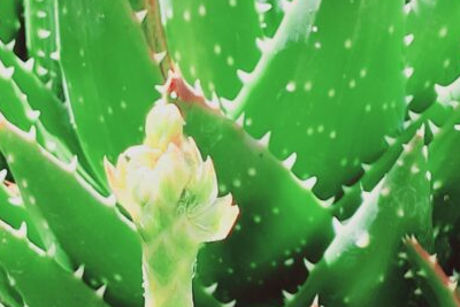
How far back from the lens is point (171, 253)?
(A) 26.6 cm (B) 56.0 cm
(B) 56.0 cm
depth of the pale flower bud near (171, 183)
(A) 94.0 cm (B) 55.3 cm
(B) 55.3 cm
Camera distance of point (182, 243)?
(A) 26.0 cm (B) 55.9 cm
(B) 55.9 cm
